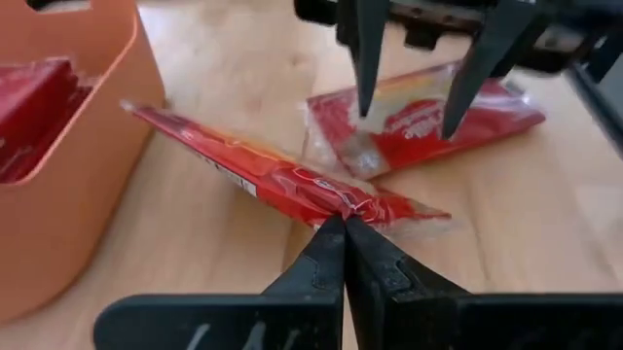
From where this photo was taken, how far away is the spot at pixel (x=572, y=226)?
0.193 metres
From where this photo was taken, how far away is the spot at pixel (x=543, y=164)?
0.225 metres
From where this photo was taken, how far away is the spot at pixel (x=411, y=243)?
0.196 metres
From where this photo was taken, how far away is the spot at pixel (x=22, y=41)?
0.293 metres
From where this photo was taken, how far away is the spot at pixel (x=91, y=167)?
0.199 metres
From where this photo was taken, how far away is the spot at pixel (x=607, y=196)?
0.204 metres
